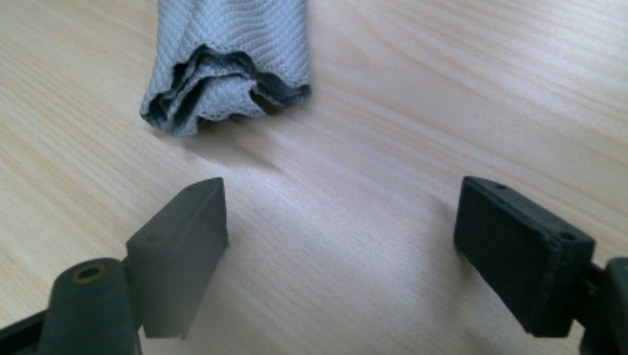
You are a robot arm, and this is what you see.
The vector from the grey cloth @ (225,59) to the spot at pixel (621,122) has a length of 15.0cm.
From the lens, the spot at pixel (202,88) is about 10.7cm away.
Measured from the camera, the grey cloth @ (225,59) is 10.5cm away.
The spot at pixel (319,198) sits 10.9cm from the camera.
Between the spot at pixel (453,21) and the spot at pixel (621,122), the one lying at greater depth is the spot at pixel (453,21).
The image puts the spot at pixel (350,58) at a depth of 13.4cm.
